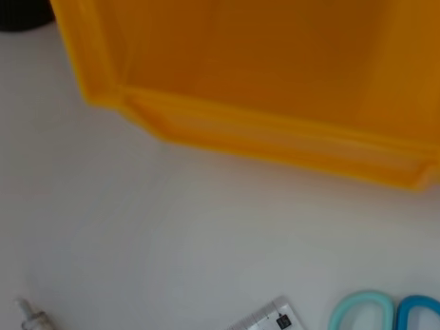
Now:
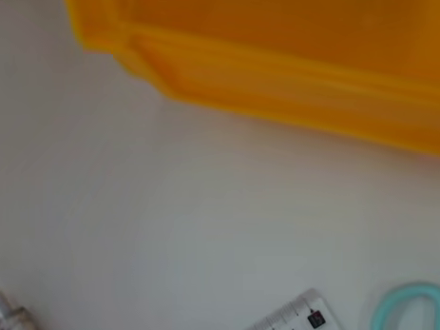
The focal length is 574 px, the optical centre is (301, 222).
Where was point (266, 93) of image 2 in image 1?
[235, 136]
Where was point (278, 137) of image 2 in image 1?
[254, 169]
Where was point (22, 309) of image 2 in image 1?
[42, 313]
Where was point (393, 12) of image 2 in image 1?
[350, 66]
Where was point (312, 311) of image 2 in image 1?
[280, 315]
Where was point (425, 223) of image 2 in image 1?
[375, 241]
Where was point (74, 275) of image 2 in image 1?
[85, 284]
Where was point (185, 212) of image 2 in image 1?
[176, 232]
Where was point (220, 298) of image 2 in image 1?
[204, 303]
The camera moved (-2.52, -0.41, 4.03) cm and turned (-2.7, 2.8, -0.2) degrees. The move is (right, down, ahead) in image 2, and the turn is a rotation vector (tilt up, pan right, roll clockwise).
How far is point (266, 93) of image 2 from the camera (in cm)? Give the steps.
Match in image 1: (235, 136)
Lens distortion: small
Without the rotation = (235, 136) rotated by (2.7, -2.8, 0.2) degrees = (206, 107)
Disparity in x = 206 − 266 = -60 px
Pixels from centre = 206 − 301 = -95 px
Depth = (focal length × move right − pixels from centre × move ahead) ÷ disparity = (574 × (-2.52) − (-95) × 4.03) ÷ (-60) = (-1446.48 − (-382.85)) ÷ (-60) = -1063.63 ÷ (-60) = 17.7 cm
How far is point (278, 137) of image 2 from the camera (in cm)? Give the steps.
Match in image 1: (254, 169)
Lens distortion: small
Without the rotation = (254, 169) rotated by (2.7, -2.8, 0.2) degrees = (226, 141)
Disparity in x = 226 − 278 = -52 px
Pixels from centre = 226 − 301 = -75 px
Depth = (focal length × move right − pixels from centre × move ahead) ÷ disparity = (574 × (-2.52) − (-75) × 4.03) ÷ (-52) = (-1446.48 − (-302.25)) ÷ (-52) = -1144.23 ÷ (-52) = 22.0 cm
